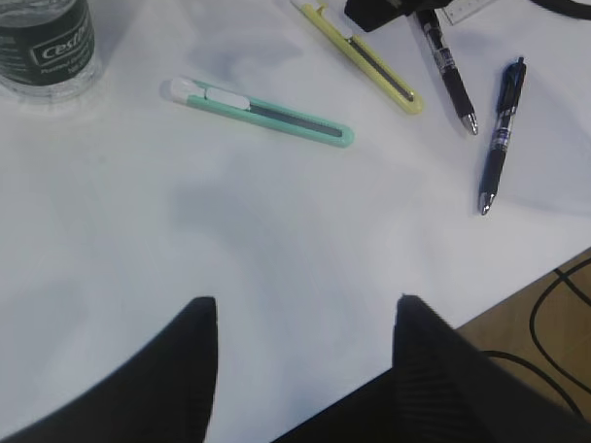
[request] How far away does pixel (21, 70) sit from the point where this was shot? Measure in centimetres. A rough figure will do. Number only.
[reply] 25
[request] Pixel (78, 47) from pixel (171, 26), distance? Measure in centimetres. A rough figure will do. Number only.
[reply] 9
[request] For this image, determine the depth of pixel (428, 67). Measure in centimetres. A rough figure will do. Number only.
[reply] 38
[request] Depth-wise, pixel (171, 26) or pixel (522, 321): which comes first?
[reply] pixel (171, 26)
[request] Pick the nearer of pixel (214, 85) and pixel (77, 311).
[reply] pixel (77, 311)
